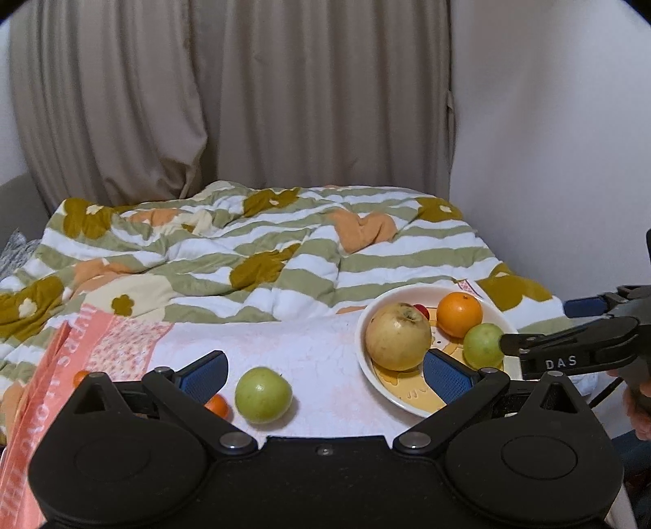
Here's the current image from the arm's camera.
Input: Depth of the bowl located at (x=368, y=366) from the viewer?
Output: 30.2 centimeters.
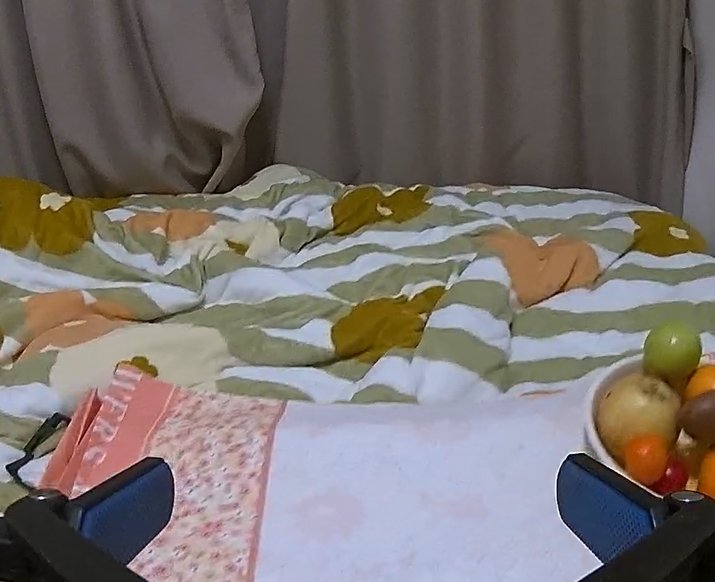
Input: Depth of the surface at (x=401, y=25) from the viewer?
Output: 136.4 centimeters.
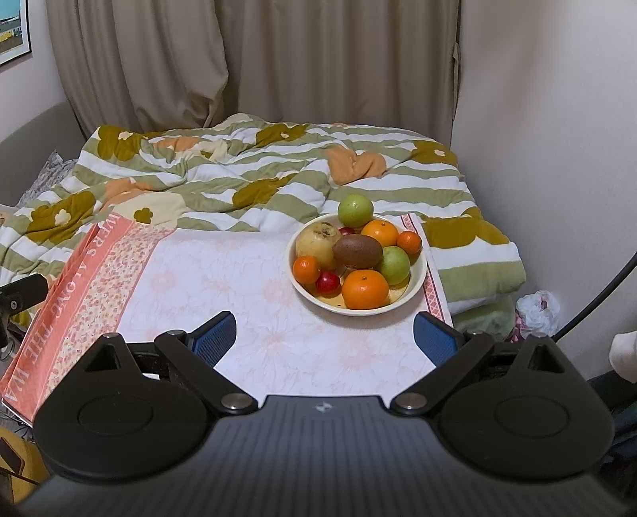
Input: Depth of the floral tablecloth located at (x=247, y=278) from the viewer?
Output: 43.2 centimeters.
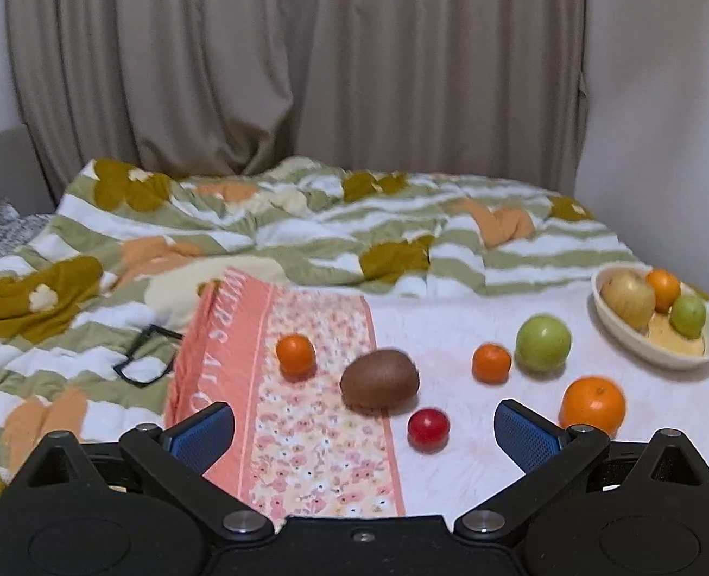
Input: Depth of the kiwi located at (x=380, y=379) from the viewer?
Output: 31.2 centimeters.
